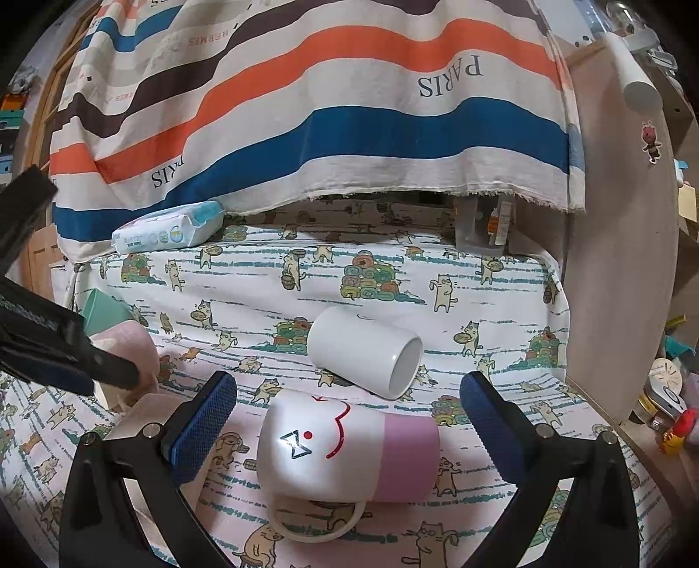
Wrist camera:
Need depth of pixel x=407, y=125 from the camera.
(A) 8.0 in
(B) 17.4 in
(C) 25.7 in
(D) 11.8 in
D
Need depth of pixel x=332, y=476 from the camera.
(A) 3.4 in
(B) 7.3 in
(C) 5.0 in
C
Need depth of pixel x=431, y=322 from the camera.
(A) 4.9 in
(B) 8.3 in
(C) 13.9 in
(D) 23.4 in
C
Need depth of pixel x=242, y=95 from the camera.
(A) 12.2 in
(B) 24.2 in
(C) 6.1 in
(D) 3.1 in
A
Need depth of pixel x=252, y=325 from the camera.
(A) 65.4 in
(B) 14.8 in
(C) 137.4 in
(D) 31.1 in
B
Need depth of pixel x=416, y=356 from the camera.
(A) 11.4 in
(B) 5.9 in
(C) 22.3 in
A
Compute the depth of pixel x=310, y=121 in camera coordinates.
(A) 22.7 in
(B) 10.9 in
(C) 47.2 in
B
